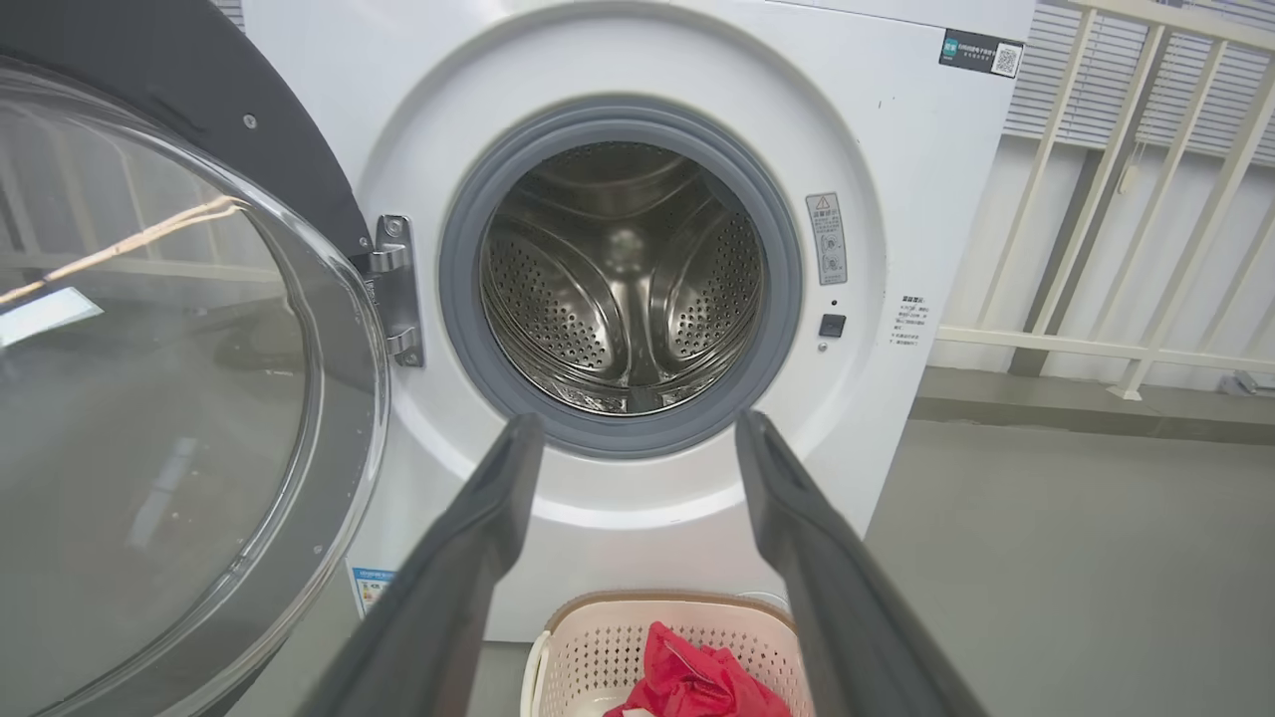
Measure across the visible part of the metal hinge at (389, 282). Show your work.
True size ~ 12.6 cm
Opposite edges: (383, 216), (398, 361)
Apparent size = sqrt((398 - 383)**2 + (361 - 216)**2) = 146 px
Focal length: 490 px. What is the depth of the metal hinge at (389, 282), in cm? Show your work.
Depth = focal length * true size / apparent size = 490 * 12.6 / 146 = 42.3 cm
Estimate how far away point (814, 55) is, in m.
0.357
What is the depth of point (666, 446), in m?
0.498
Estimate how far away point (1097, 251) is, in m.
1.322
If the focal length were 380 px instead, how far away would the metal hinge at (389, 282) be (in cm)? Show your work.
Depth = focal length * true size / apparent size = 380 * 12.6 / 146 = 32.8 cm
